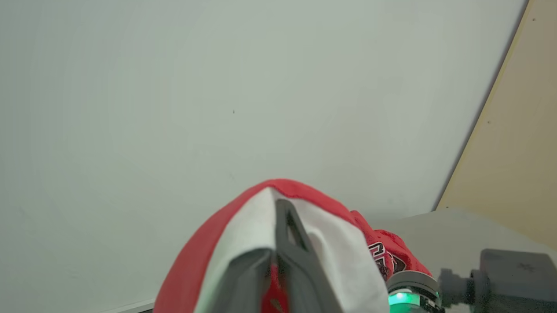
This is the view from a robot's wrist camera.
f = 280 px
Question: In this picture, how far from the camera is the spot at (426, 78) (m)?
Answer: Roughly 1.105 m.

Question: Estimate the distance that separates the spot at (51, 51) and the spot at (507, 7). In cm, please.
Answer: Roughly 163.2 cm.

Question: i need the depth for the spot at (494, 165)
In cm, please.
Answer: Somewhere near 125.2 cm.

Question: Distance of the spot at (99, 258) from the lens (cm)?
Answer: I'd say 59.0 cm.

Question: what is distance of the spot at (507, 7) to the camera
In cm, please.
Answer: Roughly 125.3 cm.

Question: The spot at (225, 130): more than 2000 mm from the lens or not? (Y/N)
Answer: N

